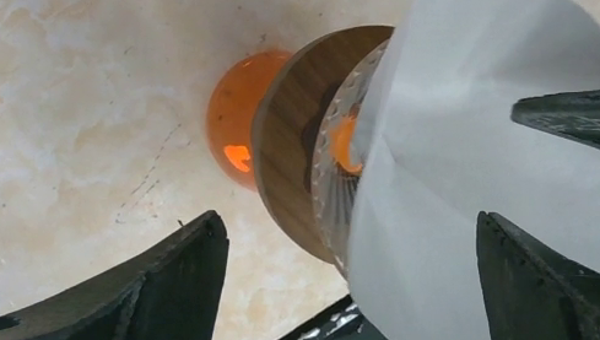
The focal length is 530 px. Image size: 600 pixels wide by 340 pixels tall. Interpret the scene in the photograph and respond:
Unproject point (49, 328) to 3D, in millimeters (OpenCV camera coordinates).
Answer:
(-33, 21, 74)

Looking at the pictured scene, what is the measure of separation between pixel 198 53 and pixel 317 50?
14.4 cm

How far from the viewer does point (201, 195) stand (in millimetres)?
338

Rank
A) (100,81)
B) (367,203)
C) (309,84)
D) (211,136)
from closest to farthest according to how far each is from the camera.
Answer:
(367,203) → (309,84) → (100,81) → (211,136)

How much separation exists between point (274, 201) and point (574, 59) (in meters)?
0.12

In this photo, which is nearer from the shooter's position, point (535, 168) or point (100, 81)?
point (535, 168)

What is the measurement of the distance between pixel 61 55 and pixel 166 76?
5.5 centimetres

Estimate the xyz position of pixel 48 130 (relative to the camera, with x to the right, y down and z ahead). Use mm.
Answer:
(-137, -22, 304)

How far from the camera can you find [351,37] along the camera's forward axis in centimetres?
20.2

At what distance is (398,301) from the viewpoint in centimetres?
14.7

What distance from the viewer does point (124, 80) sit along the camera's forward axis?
31.2 centimetres

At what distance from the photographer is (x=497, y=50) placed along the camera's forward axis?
0.460 ft

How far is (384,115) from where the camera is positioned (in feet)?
0.46

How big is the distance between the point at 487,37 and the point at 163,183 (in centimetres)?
23.6

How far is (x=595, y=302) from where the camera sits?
81 millimetres

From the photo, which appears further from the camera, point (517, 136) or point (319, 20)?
point (319, 20)

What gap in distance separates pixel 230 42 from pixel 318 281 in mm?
173

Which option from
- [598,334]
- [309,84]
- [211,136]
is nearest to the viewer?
[598,334]

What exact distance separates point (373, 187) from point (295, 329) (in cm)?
25.9

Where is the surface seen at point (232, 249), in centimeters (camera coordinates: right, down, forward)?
(-4.3, 5.1, 35.0)

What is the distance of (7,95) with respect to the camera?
29.4 cm

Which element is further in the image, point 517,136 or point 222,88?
point 222,88

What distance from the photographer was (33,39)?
0.29 meters
